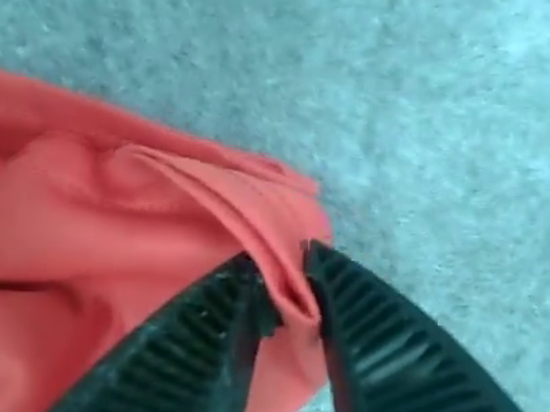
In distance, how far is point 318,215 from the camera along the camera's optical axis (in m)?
0.166

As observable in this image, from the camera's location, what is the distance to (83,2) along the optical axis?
0.481 feet

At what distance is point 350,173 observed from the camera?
0.549 feet

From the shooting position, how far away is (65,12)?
0.485 feet

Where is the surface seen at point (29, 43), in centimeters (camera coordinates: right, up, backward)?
(-5.9, 3.9, -15.1)

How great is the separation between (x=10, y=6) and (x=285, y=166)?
0.248ft

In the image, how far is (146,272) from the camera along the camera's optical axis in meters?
0.158

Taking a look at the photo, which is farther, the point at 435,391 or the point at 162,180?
the point at 162,180

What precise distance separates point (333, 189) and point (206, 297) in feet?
0.215

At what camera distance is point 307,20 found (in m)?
0.149

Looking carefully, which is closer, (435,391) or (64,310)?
(435,391)

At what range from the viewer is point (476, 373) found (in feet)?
0.303

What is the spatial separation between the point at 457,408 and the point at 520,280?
111 mm

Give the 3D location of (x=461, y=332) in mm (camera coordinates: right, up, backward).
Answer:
(59, -40, -194)

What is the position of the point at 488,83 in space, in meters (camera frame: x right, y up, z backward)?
(0.056, 0.032, -0.157)

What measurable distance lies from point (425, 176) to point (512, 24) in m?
0.046

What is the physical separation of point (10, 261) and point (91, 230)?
0.068ft

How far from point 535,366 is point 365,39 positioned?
0.407 ft

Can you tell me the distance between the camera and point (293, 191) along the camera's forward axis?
0.524 ft

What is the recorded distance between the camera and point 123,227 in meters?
0.153
